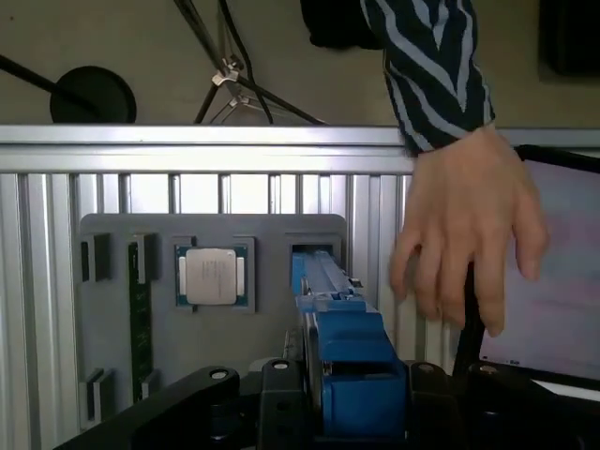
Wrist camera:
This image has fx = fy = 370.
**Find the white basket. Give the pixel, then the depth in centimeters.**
I can't tell, because I don't see any white basket.

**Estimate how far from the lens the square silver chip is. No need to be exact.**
Estimated at 28 cm.

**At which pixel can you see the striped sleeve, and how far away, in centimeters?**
[431, 66], 24 cm

